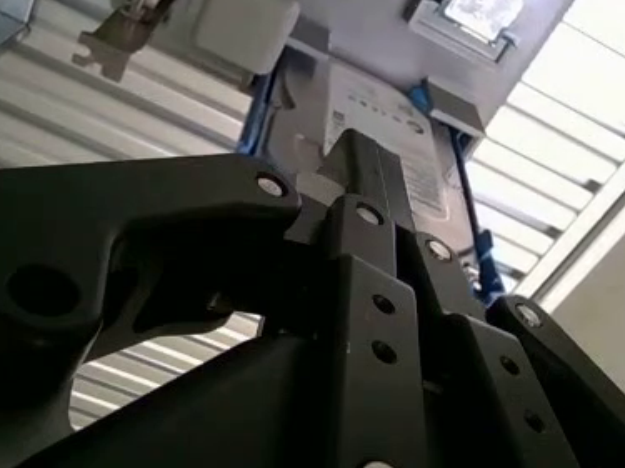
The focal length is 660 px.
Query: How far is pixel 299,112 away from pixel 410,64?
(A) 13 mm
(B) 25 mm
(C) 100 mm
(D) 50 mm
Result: (C)
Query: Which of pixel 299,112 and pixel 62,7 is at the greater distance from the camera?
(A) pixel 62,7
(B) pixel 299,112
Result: (A)
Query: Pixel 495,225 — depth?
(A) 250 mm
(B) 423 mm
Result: (B)
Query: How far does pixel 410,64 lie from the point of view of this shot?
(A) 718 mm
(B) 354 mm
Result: (B)
